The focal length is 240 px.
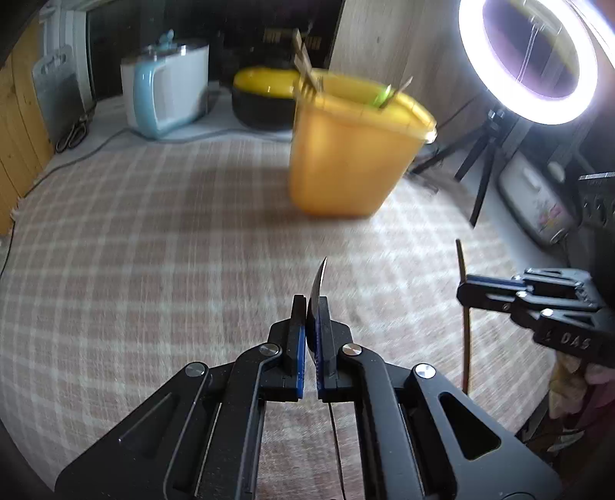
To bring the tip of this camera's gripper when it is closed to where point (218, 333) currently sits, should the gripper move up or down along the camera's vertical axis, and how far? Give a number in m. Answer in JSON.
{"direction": "down", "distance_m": 0.040}

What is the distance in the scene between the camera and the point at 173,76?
0.25 metres

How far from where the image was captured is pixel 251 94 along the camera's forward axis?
303 millimetres

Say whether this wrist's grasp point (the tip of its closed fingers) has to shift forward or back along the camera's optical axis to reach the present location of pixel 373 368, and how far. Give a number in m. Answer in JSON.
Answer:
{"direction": "back", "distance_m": 0.062}

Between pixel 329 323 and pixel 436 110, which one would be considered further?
pixel 436 110

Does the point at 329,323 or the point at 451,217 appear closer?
the point at 329,323

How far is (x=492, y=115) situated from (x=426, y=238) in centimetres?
23.4

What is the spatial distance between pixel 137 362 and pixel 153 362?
0.055 ft

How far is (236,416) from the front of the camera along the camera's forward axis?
48mm

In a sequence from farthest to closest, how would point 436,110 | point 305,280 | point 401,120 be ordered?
point 436,110 > point 305,280 > point 401,120

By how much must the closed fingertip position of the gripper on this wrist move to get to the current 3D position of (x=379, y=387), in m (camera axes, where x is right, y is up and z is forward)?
(0.022, -0.008, -0.071)

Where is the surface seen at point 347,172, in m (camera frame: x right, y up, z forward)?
(0.038, 0.068, 0.220)

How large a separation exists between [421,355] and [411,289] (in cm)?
7.6

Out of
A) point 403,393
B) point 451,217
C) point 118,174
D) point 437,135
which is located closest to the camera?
point 403,393

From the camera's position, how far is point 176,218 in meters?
0.23

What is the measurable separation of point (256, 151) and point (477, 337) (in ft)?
1.30

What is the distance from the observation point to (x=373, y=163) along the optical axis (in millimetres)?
211

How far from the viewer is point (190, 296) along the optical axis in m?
0.19

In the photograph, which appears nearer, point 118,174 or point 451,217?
point 118,174

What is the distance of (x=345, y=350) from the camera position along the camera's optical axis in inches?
3.06

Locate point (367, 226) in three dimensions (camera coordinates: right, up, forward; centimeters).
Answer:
(7.2, 2.1, 28.4)

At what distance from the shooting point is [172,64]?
0.763 ft

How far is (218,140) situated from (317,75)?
0.19 metres

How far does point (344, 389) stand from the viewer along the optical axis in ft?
0.21

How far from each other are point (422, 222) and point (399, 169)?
4.81 inches

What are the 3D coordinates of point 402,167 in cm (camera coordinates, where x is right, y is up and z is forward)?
(9.7, 7.9, 22.3)

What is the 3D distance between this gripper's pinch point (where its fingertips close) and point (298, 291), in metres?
0.09
